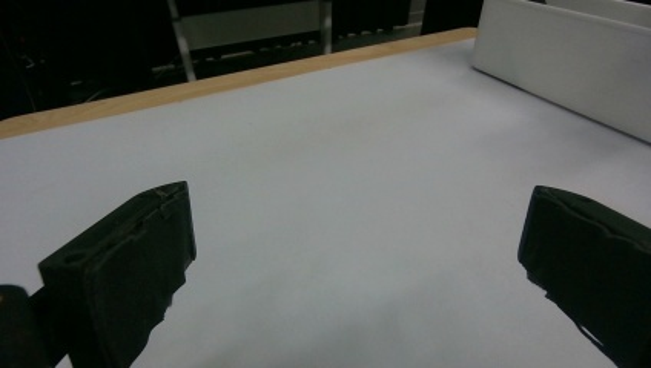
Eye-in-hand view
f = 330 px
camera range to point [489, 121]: 0.352 m
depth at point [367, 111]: 0.367 m
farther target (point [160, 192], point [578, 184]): point [578, 184]
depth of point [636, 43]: 0.299 m
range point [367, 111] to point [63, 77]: 1.913 m
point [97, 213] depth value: 0.245 m
